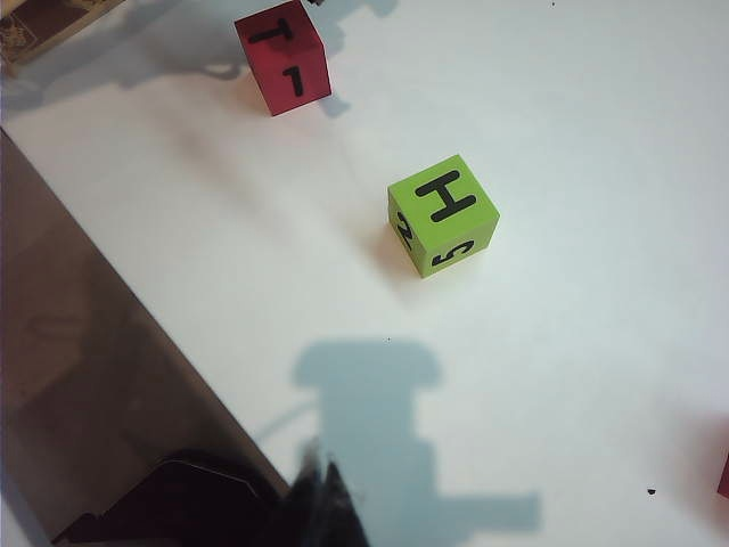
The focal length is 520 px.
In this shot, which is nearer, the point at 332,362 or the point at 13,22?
the point at 332,362

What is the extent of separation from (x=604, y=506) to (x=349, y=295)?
198 mm

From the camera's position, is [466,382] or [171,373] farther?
[171,373]

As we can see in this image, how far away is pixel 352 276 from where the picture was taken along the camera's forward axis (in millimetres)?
356

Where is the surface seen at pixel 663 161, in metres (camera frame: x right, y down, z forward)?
(0.211, -0.080, 0.376)

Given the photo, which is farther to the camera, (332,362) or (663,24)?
(663,24)

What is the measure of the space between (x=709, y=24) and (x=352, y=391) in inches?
16.02

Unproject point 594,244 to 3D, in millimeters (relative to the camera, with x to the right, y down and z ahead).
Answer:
(153, -19, 356)

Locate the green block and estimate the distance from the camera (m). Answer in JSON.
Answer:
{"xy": [444, 218], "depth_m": 0.313}

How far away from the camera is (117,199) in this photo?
385 millimetres

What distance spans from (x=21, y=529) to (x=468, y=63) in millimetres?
446

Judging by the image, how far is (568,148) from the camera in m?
0.383

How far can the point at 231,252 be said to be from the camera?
36.6 centimetres

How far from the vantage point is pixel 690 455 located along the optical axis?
30.8 centimetres

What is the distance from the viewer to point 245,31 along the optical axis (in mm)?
361

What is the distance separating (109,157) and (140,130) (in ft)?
0.103

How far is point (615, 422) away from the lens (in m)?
0.316

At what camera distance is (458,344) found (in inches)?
13.24
